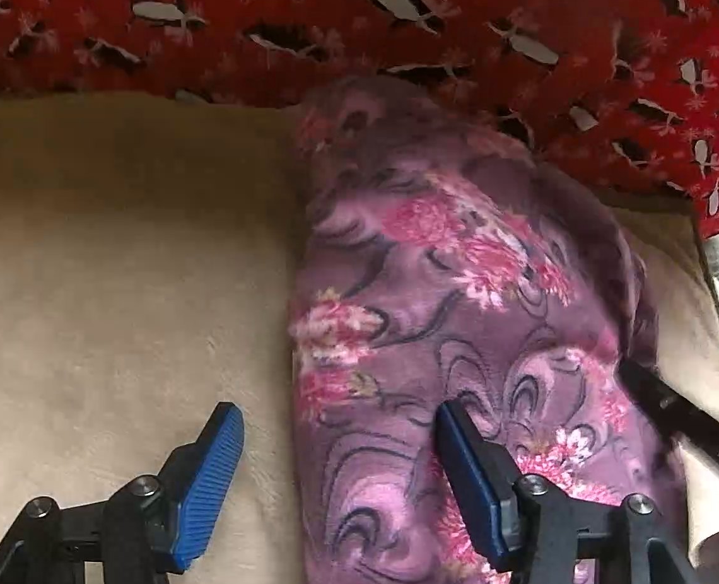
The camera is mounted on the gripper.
> What is the direct line distance between the beige blanket at 41,306 and pixel 357,413?
A) 54.8 cm B) 112.3 cm C) 26.7 cm D) 13.0 cm
D
> Measure how much further back pixel 404,228 is relative to pixel 357,413.
A) 5.8 cm B) 2.0 cm C) 9.8 cm D) 3.4 cm
B
> From this vantage point, how far off is the beige blanket at 41,306?
A) 8.4 cm B) 6.0 cm C) 11.8 cm D) 16.5 cm
C
> What distance separates pixel 353,156 from the camera?
A) 24.0 cm B) 14.5 cm
B
> Checking: how far is pixel 192,238 from my camera right now?
A) 6.8 cm B) 14.5 cm
B
> How far are pixel 226,56 and pixel 96,19 from each other?
A) 9.6 cm B) 13.6 cm
A
> depth from camera for pixel 226,56
A) 11.3 cm B) 6.3 cm C) 20.3 cm
C
> Next: pixel 96,19 or pixel 178,89, which is closer to the camera?
A) pixel 96,19 B) pixel 178,89
A
